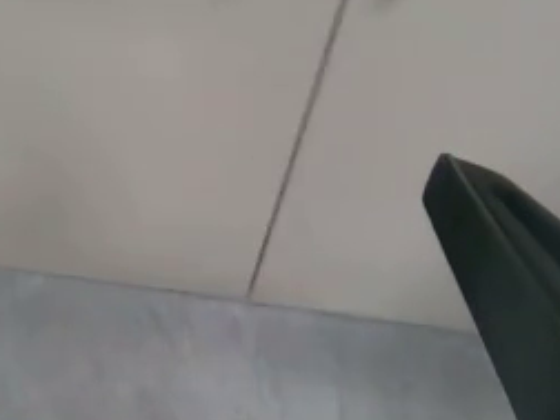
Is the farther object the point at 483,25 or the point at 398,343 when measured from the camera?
the point at 398,343

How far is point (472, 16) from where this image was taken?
431mm

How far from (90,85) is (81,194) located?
0.14m

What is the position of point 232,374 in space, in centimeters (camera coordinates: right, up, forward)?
(-5.7, -18.6, 82.4)

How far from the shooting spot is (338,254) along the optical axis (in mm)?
655

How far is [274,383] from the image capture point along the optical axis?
82.8cm

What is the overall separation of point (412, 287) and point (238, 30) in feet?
1.12

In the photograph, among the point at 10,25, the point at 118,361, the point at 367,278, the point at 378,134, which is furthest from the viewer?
the point at 118,361

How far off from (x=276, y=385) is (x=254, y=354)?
42 mm

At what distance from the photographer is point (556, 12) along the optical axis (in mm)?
427

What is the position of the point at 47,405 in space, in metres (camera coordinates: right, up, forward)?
(-0.255, -0.217, 0.763)

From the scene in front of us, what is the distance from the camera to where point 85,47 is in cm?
45.0

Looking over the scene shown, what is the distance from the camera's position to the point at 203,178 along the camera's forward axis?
22.34 inches

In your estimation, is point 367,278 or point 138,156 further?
point 367,278

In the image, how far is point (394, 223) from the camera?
610 mm

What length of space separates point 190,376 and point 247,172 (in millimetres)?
342

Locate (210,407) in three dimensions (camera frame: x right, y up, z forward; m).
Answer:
(-0.080, -0.218, 0.800)

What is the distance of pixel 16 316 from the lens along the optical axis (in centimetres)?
80.6

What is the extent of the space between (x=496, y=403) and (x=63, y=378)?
480 mm

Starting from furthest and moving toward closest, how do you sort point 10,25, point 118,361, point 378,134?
point 118,361 → point 378,134 → point 10,25

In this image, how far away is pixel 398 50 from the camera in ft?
1.48

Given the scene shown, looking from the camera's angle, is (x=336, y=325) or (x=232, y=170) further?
(x=336, y=325)

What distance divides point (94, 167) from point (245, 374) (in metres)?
0.36
